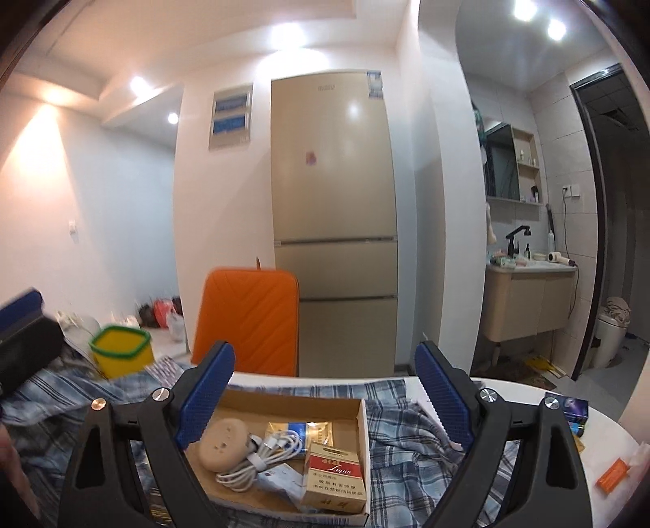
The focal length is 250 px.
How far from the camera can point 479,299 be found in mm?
1088

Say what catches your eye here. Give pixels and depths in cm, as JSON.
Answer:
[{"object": "cardboard tray", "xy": [362, 426], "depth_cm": 26.7}]

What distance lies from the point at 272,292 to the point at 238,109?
5.000 ft

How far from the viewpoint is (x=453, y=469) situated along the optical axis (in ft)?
0.611

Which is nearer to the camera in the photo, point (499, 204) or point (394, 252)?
point (394, 252)

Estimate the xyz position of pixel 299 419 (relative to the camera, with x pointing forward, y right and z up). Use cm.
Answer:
(31.8, -3.7, -21.1)

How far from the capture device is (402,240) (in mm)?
1515

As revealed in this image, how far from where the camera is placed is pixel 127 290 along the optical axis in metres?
2.310

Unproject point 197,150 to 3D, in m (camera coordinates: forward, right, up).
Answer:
(1.483, -0.925, 0.902)

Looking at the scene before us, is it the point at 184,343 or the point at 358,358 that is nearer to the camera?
the point at 358,358

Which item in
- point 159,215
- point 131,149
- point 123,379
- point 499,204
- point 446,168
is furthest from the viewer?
point 159,215

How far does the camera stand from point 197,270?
1.629 metres

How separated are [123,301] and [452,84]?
11.878 ft

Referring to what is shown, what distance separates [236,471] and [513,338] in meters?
1.510

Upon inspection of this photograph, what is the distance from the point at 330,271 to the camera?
1.041 meters

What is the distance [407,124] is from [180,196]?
167.2cm

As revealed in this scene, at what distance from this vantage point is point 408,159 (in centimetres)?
142.7

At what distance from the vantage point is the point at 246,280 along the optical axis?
0.665m
